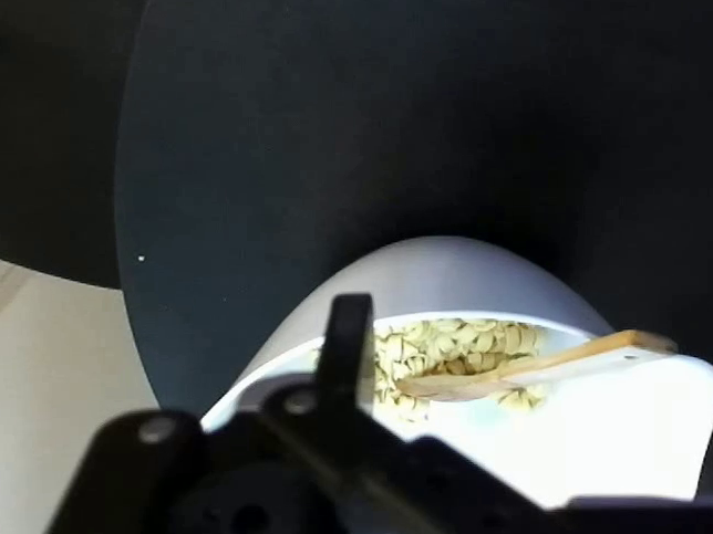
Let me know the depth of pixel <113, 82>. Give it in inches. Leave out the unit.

32.5

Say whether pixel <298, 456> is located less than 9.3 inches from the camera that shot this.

Yes

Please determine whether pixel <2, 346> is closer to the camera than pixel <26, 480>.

No

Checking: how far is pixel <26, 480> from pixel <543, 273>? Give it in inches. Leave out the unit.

35.6

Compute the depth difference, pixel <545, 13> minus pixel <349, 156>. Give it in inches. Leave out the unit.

-2.8

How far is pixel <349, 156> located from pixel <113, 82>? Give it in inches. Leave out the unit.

15.7

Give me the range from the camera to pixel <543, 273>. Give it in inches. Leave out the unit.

19.8

